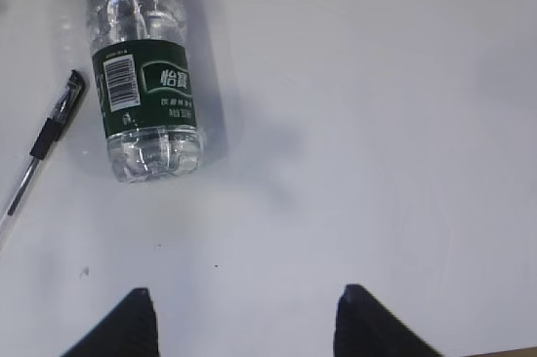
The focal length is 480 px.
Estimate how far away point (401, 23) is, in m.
0.346
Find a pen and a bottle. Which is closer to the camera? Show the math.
Pen: pixel (58, 120), depth ~ 34.5 cm
Bottle: pixel (136, 20), depth ~ 29.6 cm
Compare the depths: 29.6 < 34.5
Answer: bottle
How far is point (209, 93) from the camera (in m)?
0.351
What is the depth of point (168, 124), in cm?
29.6
